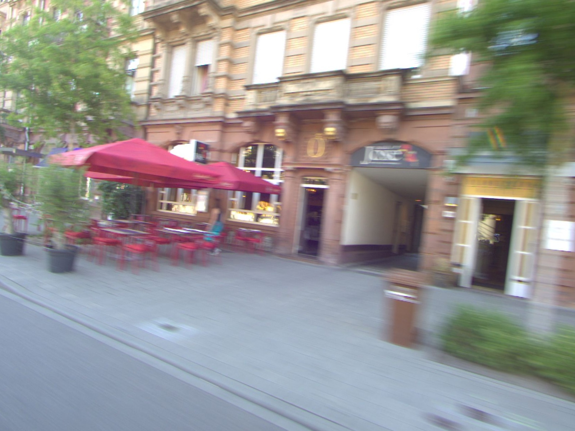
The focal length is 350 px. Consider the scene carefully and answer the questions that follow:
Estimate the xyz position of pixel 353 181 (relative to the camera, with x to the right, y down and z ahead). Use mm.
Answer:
(2176, -1077, 11929)

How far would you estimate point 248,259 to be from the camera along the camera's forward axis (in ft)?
33.9

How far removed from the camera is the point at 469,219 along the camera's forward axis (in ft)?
32.0

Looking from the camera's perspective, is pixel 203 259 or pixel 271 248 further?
pixel 271 248

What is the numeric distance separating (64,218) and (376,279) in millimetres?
7248

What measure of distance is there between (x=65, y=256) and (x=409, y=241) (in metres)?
19.8

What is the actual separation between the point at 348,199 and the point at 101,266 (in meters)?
7.57

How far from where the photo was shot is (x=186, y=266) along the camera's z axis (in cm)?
817

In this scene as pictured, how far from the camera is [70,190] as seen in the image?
19.8 ft

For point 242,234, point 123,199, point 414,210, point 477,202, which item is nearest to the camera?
point 477,202

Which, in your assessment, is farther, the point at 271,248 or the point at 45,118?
the point at 271,248

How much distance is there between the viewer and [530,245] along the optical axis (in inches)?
357

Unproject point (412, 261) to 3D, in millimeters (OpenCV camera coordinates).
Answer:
(5888, 2092, 16932)

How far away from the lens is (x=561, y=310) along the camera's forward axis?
791 centimetres

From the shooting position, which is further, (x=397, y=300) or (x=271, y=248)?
(x=271, y=248)

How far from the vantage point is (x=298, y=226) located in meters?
12.3

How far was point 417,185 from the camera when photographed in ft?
44.1

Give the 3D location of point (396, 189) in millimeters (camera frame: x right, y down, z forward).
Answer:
(4665, -1073, 15409)

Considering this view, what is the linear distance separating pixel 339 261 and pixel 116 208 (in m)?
9.56

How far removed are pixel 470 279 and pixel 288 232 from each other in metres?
5.99

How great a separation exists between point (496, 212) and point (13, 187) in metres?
12.7

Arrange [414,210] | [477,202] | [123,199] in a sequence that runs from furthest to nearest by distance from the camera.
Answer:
[414,210] > [123,199] > [477,202]

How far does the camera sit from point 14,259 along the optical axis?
22.1ft
